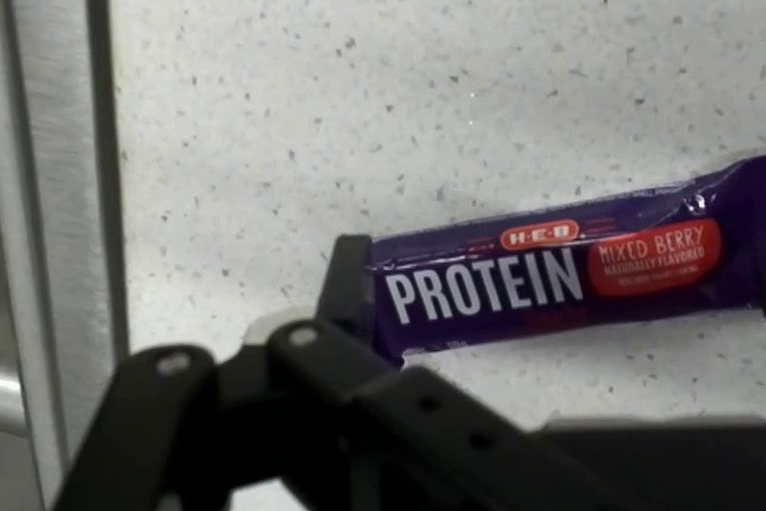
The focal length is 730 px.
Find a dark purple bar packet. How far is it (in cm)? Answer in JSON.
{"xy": [649, 252], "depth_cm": 19.8}
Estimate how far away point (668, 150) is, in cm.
20.4
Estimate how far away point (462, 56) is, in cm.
20.3
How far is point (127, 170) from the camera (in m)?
0.241
